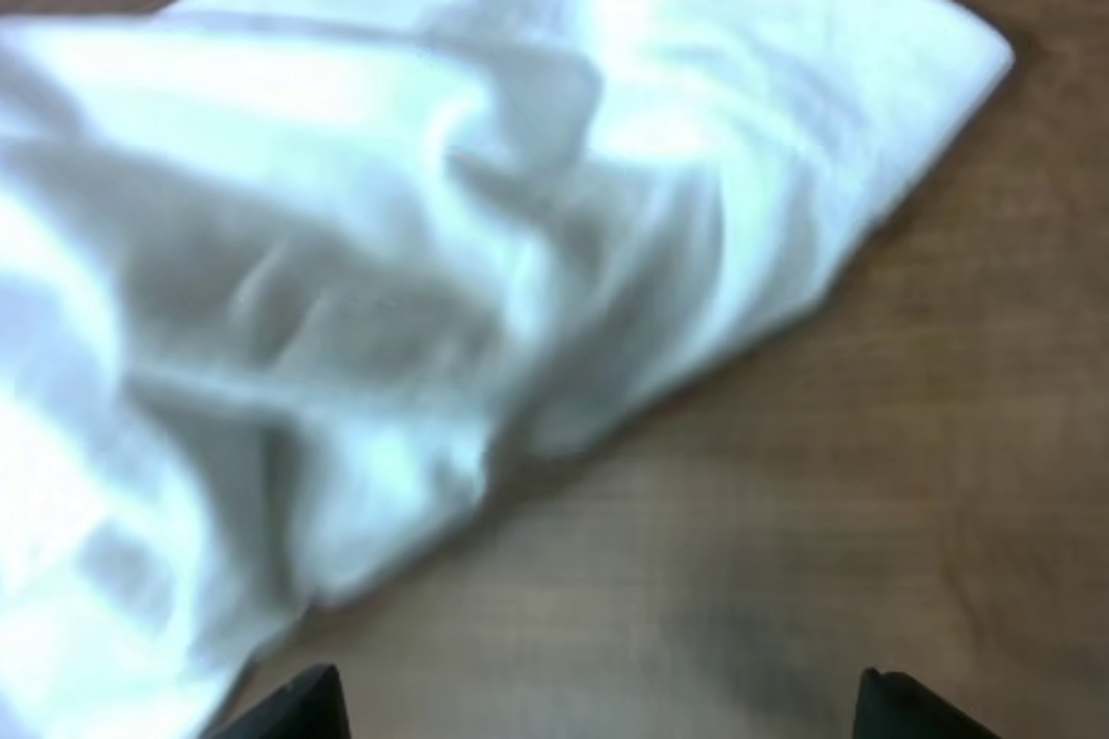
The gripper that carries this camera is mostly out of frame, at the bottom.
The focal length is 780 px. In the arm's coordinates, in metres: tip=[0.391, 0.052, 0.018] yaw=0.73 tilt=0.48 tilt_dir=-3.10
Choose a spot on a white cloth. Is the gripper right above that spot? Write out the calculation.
White cloth: at (309, 245)
Spot straight below the gripper: (692, 617)
Gap right in the picture ≈ -0.076 m
Gap up in the picture ≈ 0.061 m
Picture right, in the arm's axes = (cos(yaw), sin(yaw)) = (cos(0.73), sin(0.73)) = (0.745, 0.667)
Picture up, in the arm's axes = (-sin(yaw), cos(yaw)) = (-0.667, 0.745)
Move = gap right * picture right + gap up * picture up = -0.076 * (0.745, 0.667) + 0.061 * (-0.667, 0.745) = (-0.097, -0.005) m
Goal = tip + move = (0.391, 0.052) + (-0.097, -0.005) = (0.294, 0.047) m
Distance to move = sqrt((-0.097)^2 + (-0.005)^2) = 0.097 m
Lined up (within 0.02 m)? 0.097 >= 0.02, so no
